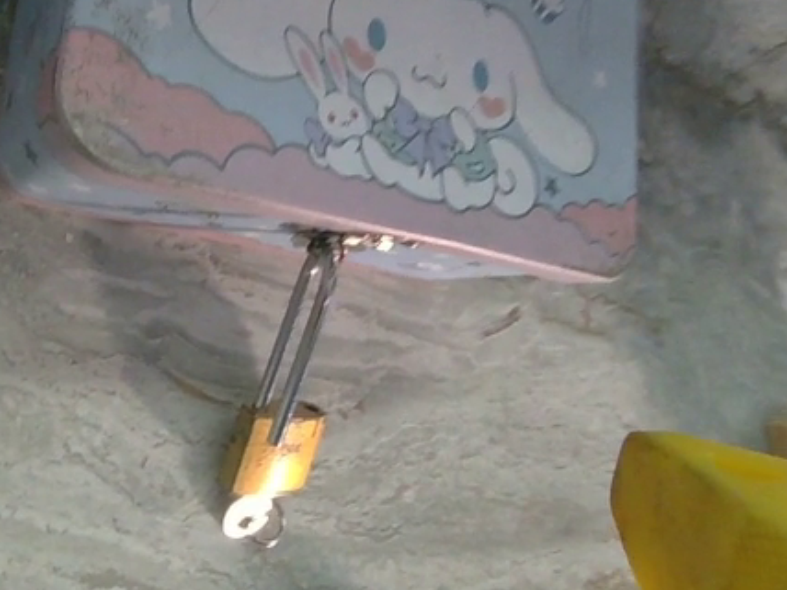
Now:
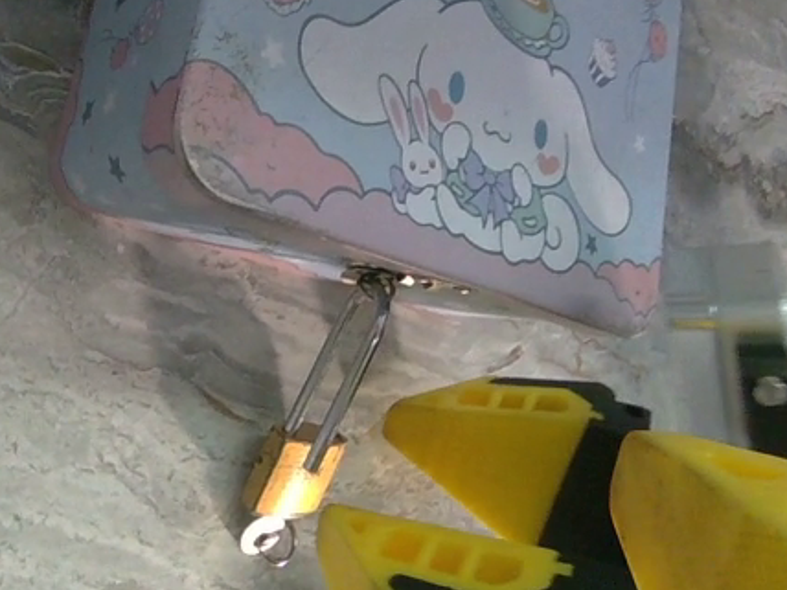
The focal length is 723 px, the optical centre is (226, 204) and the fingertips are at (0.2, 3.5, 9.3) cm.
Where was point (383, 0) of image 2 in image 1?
out of view
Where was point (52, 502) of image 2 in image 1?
[20, 495]
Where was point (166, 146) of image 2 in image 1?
[51, 117]
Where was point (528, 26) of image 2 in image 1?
out of view
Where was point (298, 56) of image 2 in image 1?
[190, 15]
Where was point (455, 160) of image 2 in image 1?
[381, 109]
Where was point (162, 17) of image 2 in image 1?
out of view
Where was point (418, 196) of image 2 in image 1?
[340, 148]
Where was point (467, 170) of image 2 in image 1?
[397, 118]
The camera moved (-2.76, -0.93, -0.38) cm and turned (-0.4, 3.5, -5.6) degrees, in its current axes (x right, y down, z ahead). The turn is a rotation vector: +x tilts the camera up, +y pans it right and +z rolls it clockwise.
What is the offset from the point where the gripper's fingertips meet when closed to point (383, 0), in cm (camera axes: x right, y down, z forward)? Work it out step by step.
Same point in image 1: out of view, so can't triangulate
Estimated depth ~ 16.0 cm
Right of the camera = (x - centre x) * depth / focal length = (383 - 226) * 16.0 / 723 = 3.5 cm
Down from the camera = (y - centre y) * depth / focal length = (0 - 204) * 16.0 / 723 = -4.5 cm
Offset = (right, down, depth) - fingertips = (3.5, -4.5, 16.0) - (0.2, 3.5, 9.3) = (3.3, -8.0, 6.7) cm
Between the fingers? no
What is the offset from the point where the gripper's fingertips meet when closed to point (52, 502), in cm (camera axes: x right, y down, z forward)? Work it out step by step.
Same point in image 1: (20, 495)
Lens distortion: small
Without the rotation = (20, 495) rotated by (0.4, -3.5, 5.6) degrees = (-56, 471)
Parallax in x = -56 - 52 = -108 px
Pixels from centre = -56 - 226 = -282 px
Depth = (focal length * move right - pixels from centre * move ahead) / parallax = (723 * (-2.76) - (-282) * (-0.38)) / (-108) = (-1995.48 - 107.16) / (-108) = -2102.64 / (-108) = 19.5 cm
Right of the camera = (x - centre x) * depth / focal length = (52 - 226) * 19.5 / 723 = -4.7 cm
Down from the camera = (y - centre y) * depth / focal length = (502 - 204) * 19.5 / 723 = 8.0 cm
Offset = (right, down, depth) - fingertips = (-4.7, 8.0, 19.5) - (0.2, 3.5, 9.3) = (-4.9, 4.5, 10.2) cm
Between the fingers? no
